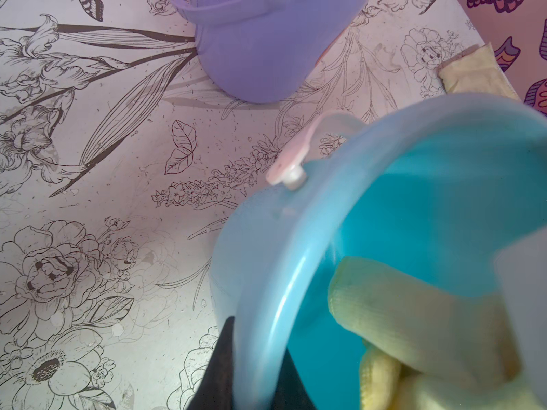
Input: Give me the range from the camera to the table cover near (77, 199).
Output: Approximately 9.0 inches.
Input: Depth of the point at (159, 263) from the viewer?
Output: Approximately 9.6 inches.
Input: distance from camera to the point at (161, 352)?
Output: Approximately 9.1 inches.
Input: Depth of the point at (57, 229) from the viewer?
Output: Approximately 8.6 inches.
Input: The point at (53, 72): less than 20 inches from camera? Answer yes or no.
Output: Yes.
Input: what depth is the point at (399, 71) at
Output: Approximately 15.4 inches.
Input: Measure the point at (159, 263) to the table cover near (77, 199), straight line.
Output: Approximately 4.3 inches.
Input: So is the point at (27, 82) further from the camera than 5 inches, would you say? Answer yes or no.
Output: Yes.
